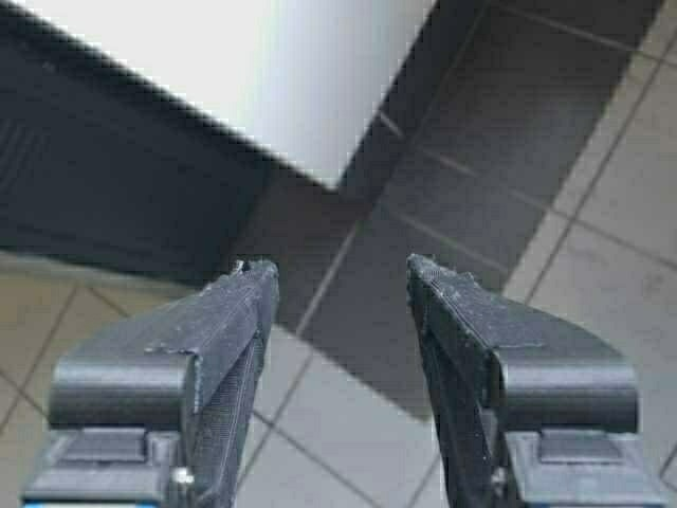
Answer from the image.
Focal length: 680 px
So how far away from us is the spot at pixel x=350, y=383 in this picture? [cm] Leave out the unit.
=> 122.8
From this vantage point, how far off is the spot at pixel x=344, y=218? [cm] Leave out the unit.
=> 129.0
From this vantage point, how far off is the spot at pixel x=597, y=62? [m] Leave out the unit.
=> 1.164
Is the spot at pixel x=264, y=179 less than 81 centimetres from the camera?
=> nope
